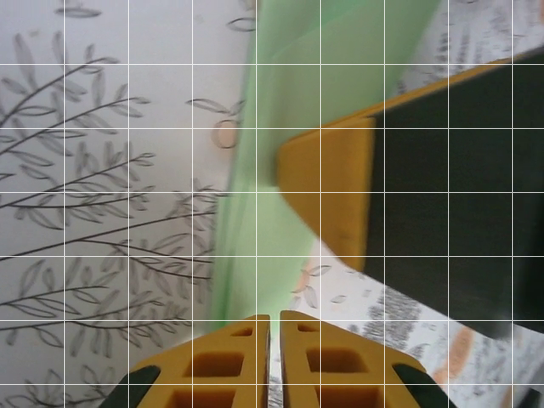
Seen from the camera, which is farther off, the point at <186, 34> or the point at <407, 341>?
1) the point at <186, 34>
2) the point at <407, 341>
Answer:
2) the point at <407, 341>
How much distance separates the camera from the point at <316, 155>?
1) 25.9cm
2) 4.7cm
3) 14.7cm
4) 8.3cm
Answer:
4) 8.3cm
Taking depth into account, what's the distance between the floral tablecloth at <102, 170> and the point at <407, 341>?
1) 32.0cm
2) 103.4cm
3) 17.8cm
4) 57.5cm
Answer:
3) 17.8cm
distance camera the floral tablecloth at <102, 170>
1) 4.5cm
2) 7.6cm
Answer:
2) 7.6cm
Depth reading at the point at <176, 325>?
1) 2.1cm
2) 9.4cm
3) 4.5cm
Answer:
2) 9.4cm
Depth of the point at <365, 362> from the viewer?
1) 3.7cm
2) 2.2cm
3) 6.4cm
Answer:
3) 6.4cm
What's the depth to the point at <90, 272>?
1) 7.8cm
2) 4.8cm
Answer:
1) 7.8cm
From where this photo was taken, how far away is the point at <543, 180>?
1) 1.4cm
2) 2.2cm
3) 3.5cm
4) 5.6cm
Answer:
4) 5.6cm
